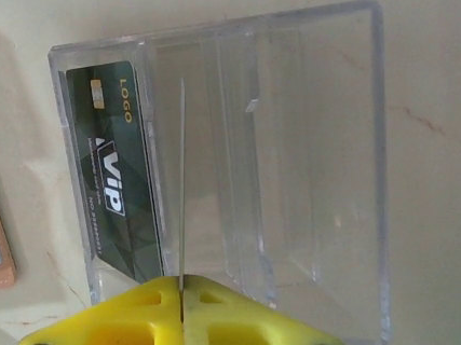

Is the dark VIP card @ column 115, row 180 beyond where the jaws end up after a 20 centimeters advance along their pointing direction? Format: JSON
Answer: {"estimate": false}
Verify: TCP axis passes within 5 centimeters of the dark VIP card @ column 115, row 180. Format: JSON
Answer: {"estimate": true}
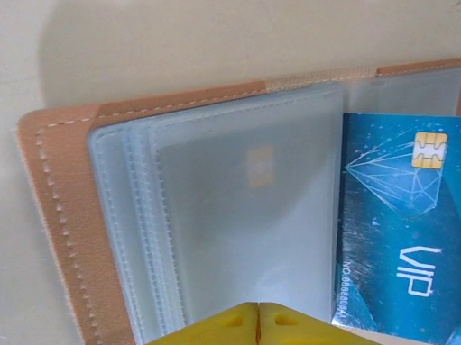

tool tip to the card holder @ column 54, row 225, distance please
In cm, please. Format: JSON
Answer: {"estimate_cm": 5.5}
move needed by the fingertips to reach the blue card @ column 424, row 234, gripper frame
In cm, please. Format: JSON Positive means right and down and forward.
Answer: {"right_cm": 5.1, "down_cm": -1.2, "forward_cm": 2.2}
